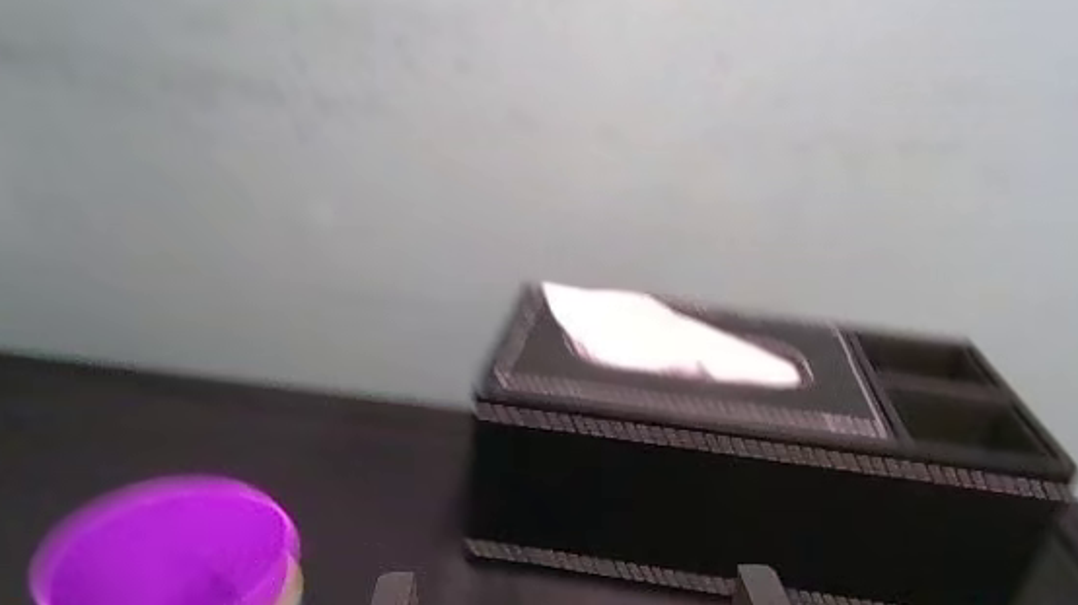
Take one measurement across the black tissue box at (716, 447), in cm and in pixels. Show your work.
True span ≈ 23.4 cm
Opposite edges: (475, 410), (1065, 503)
Apparent span = √((1065 − 475)² + (503 − 410)²) = 597 px
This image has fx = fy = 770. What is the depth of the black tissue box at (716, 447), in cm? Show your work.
Distance = focal length × true span / apparent span = 770 × 23.4 / 597 = 30.2 cm
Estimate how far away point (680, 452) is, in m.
0.312
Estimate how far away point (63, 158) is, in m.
0.740
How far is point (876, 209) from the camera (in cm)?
63.8
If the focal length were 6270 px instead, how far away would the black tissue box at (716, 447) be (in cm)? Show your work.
Distance = focal length × true span / apparent span = 6270 × 23.4 / 597 = 245.8 cm
